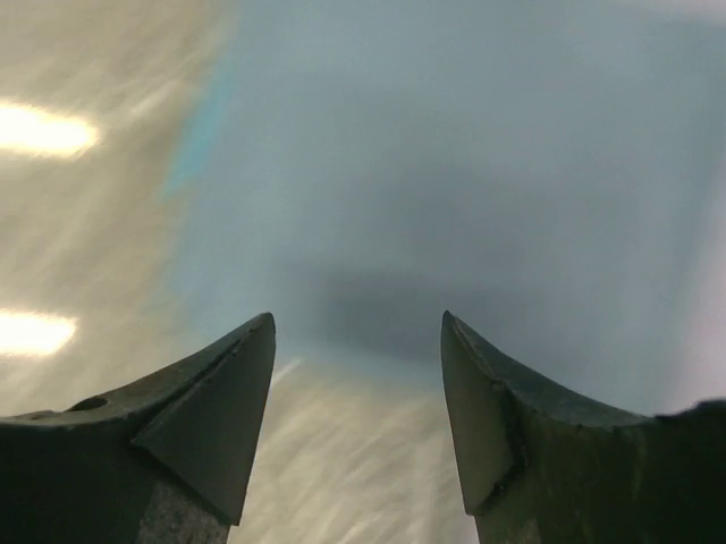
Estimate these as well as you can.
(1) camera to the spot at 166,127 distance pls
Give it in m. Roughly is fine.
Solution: Roughly 0.24 m.
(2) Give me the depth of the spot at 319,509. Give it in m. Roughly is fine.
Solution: About 0.32 m.
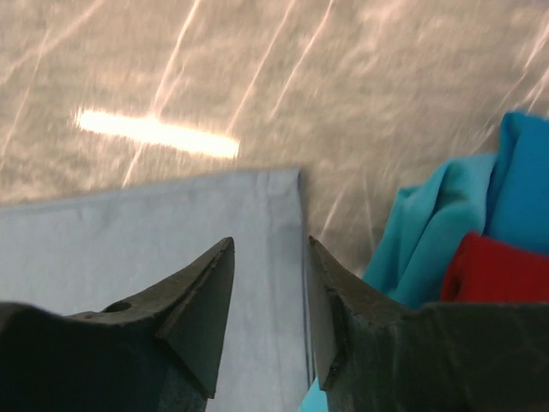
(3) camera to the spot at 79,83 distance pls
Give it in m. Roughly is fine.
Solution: Roughly 0.19 m.
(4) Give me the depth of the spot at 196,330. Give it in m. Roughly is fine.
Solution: About 0.09 m.
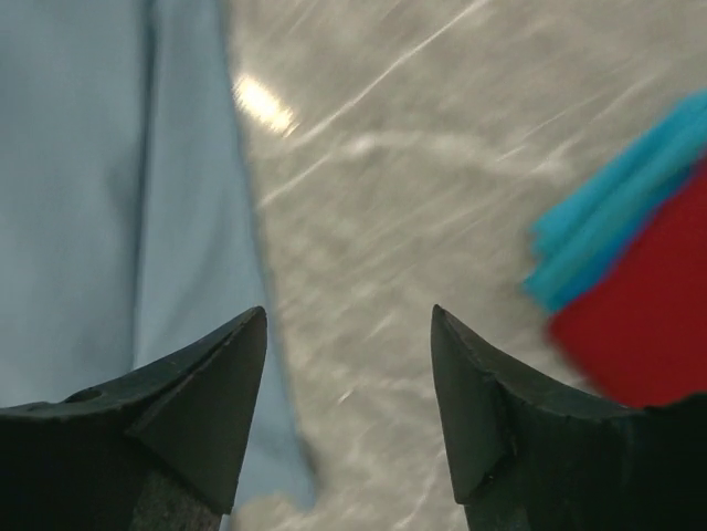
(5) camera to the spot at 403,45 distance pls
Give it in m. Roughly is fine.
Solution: Roughly 0.30 m.
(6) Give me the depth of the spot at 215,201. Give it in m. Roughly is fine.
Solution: About 0.31 m.
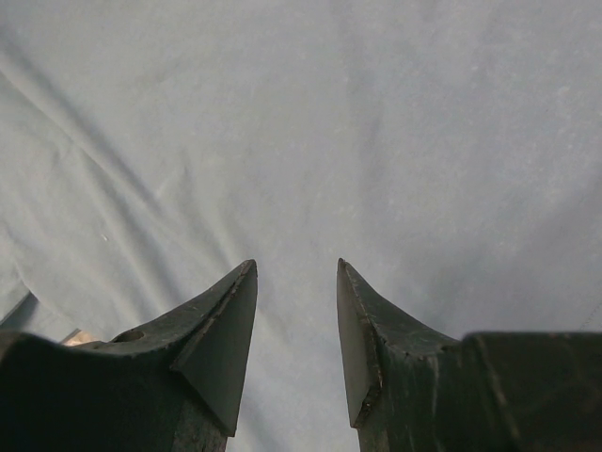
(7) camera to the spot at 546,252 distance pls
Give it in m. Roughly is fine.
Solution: Roughly 0.22 m.
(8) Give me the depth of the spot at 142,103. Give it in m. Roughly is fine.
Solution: About 0.28 m.
